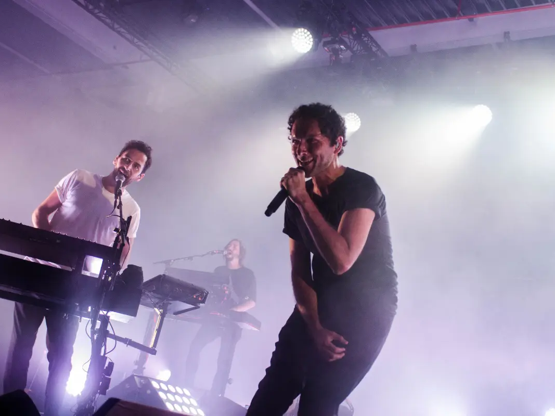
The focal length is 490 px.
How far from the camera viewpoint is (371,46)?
24.3 ft

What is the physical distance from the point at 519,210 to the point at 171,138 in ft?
23.4

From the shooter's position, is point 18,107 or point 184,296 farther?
point 18,107

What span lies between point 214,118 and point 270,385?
30.2ft

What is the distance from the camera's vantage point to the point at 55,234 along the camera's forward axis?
258 centimetres

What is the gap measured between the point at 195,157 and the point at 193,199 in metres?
0.92

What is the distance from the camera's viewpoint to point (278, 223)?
33.9 feet

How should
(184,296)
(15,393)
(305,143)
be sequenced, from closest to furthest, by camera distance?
(15,393)
(305,143)
(184,296)

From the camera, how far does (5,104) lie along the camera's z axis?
10.0 metres

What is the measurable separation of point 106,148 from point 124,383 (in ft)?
23.1

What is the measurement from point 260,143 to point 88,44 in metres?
3.83

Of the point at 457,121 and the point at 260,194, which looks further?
the point at 260,194

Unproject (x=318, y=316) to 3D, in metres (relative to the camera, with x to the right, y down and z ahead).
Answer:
(0.16, 0.41, 1.86)

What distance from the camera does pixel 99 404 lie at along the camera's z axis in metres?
4.59

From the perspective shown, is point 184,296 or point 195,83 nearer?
point 184,296

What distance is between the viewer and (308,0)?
6.78m

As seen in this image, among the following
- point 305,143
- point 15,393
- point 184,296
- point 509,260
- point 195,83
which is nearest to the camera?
point 15,393

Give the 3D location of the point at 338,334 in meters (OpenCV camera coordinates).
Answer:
(0.22, 0.46, 1.78)

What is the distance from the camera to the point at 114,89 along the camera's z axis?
35.4ft

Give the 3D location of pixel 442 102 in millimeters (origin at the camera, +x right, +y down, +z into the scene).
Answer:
(2862, -1831, 8487)

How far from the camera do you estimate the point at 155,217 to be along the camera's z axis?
1077 centimetres

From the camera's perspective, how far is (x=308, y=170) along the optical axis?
2.00 metres

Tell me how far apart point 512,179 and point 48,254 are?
724 centimetres
